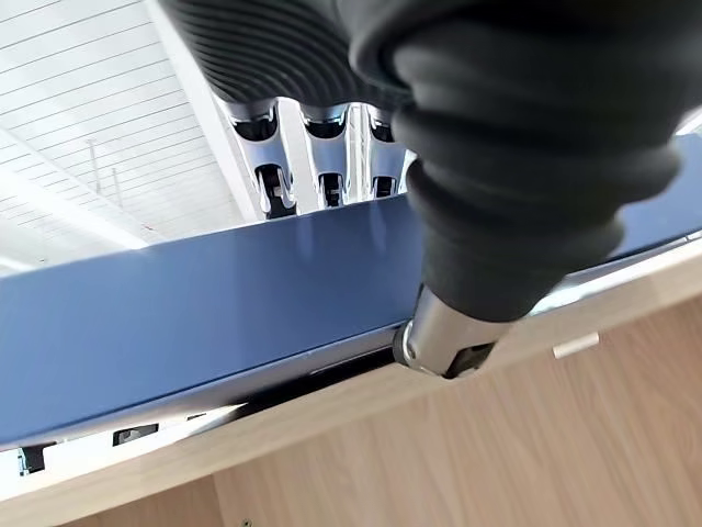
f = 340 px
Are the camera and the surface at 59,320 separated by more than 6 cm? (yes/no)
yes
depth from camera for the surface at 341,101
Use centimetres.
Estimated at 9.4 cm.
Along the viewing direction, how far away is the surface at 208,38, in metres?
I'd estimate 0.069 m.
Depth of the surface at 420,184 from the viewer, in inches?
Close to 2.4 in.
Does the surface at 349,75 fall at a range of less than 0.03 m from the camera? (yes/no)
no
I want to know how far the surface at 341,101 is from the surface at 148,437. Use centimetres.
approx 15.1 cm
